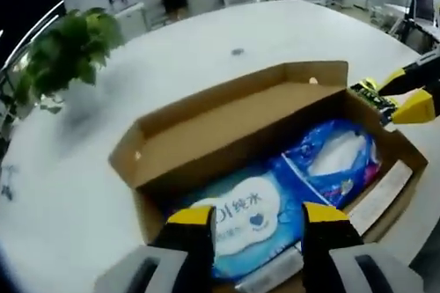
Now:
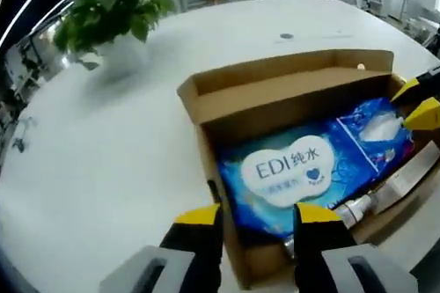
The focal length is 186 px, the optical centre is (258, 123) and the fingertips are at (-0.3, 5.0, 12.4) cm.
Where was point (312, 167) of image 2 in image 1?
[255, 213]
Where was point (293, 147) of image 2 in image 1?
[235, 193]
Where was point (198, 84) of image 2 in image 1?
[142, 127]
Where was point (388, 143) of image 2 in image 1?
[343, 174]
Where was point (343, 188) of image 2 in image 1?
[292, 230]
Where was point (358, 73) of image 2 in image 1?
[309, 92]
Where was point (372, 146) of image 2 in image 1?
[324, 180]
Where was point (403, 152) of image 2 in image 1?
[364, 180]
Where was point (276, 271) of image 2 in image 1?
out of view
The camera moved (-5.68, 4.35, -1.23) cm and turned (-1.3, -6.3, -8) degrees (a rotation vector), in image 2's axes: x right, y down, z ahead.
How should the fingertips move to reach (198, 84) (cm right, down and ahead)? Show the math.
In image 1: (142, 127)
Lens distortion: too large to triangulate
Depth: about 30.5 cm
Right of the camera: about -10.4 cm
Down from the camera: about -6.8 cm
From the fingertips = (right, down, depth) - fingertips = (-10.4, -6.8, 30.5) - (-0.3, 5.0, 12.4) = (-10.1, -11.8, 18.1) cm
If I closed now, would that point be between the fingertips? no
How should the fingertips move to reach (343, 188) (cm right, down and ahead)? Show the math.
In image 1: (292, 230)
Lens distortion: too large to triangulate
Depth: about 18.4 cm
Right of the camera: about 9.5 cm
Down from the camera: about 7.3 cm
From the fingertips = (right, down, depth) - fingertips = (9.5, 7.3, 18.4) - (-0.3, 5.0, 12.4) = (9.8, 2.3, 6.0) cm
If I closed now, would that point be between the fingertips? no
